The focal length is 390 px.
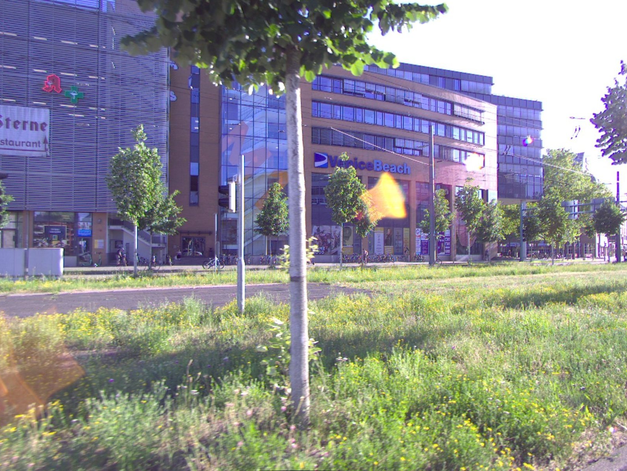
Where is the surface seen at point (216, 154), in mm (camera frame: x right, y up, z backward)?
(-10879, 8664, -42703)

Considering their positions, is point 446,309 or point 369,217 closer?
point 446,309

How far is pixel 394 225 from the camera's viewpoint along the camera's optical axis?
169 feet

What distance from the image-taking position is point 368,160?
162 feet

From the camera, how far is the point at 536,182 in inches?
2706

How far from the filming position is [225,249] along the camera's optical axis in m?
39.4

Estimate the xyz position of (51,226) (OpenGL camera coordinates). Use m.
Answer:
(-22.81, 0.75, -32.79)

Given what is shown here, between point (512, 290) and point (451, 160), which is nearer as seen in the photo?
point (512, 290)

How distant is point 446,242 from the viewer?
183 feet

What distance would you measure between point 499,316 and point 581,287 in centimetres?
722

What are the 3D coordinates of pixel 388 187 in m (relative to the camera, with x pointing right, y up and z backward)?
(11.47, 7.11, -60.11)

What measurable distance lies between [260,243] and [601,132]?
35.0 metres

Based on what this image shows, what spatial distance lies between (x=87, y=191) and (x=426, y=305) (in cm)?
3345

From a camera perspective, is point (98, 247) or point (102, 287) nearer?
point (102, 287)

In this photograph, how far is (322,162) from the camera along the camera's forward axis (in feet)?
153

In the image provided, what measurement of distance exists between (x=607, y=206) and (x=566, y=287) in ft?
110

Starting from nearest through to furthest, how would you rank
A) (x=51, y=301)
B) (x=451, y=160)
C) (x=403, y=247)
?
1. (x=51, y=301)
2. (x=403, y=247)
3. (x=451, y=160)

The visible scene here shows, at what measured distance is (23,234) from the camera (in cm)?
3207

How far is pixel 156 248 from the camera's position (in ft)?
125

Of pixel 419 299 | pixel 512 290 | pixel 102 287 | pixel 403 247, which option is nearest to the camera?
pixel 419 299

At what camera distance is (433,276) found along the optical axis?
21110 millimetres

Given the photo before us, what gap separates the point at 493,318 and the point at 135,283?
12869 millimetres

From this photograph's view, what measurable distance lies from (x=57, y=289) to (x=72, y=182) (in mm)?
24263
